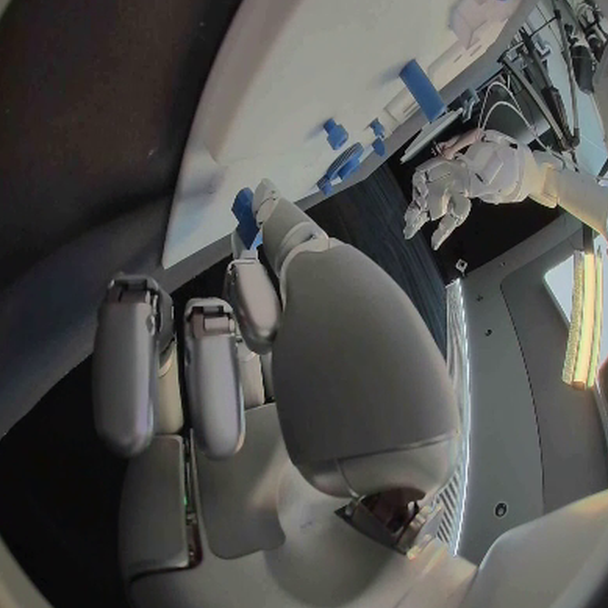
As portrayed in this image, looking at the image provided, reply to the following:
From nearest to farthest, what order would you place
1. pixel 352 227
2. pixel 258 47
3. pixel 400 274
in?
pixel 258 47 → pixel 352 227 → pixel 400 274

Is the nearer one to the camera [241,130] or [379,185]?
[241,130]

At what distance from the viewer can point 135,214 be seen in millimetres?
86

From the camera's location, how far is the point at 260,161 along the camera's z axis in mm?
128

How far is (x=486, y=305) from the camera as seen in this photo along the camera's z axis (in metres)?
1.808

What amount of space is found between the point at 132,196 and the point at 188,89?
0.166 feet

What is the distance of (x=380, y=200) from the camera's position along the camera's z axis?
1656 mm

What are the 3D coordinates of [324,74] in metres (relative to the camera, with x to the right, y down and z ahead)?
(0.009, -0.077, 0.067)

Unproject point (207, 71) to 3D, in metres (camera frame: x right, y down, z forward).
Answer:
(-0.036, -0.069, 0.053)

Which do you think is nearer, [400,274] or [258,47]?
[258,47]

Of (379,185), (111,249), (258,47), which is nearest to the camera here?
(258,47)

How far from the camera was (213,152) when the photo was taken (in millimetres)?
72

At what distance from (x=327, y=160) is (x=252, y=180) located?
12.2cm

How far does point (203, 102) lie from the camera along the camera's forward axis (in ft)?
0.203

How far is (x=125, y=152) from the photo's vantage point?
5.5 centimetres

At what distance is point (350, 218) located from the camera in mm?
1158

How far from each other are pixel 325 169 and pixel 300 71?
0.221 m

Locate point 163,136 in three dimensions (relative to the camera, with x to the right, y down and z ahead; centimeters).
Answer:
(-5.9, -5.5, 6.4)

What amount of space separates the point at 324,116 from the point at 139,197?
110 millimetres

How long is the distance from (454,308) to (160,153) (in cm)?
278.2

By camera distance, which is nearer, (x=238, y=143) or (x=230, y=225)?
(x=238, y=143)

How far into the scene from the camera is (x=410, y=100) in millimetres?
189

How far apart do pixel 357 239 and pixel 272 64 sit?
3.781 feet
